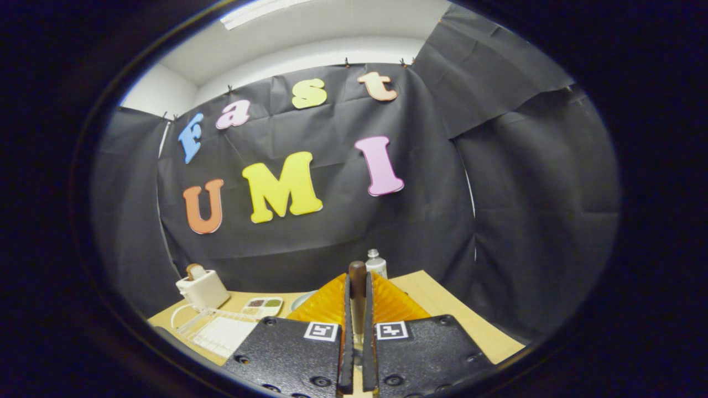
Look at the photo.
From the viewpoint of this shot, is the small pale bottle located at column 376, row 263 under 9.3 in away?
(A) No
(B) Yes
(A) No
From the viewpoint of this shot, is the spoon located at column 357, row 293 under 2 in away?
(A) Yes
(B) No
(B) No
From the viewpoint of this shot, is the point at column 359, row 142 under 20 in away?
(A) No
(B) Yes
(A) No
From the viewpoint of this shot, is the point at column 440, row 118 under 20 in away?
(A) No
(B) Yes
(A) No
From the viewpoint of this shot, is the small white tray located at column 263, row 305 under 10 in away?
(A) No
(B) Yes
(A) No
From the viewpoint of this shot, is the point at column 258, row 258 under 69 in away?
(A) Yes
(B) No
(A) Yes
